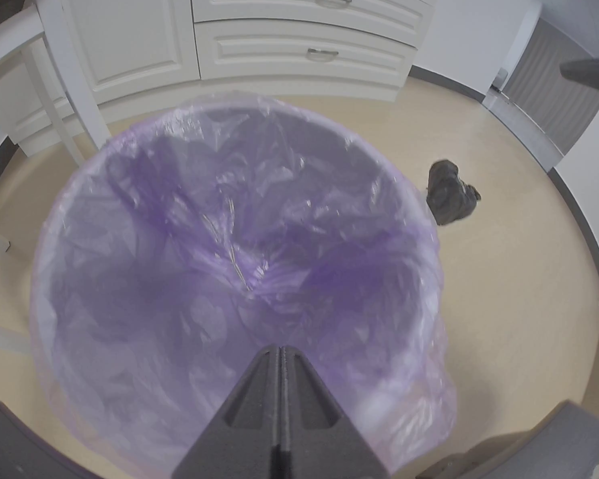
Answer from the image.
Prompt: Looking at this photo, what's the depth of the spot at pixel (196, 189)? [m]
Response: ~0.178m

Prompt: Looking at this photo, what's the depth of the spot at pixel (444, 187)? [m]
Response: ~0.312m

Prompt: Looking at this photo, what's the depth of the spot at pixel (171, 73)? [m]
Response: ~0.458m

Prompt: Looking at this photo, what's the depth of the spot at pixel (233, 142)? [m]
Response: ~0.151m

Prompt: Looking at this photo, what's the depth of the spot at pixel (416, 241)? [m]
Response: ~0.104m

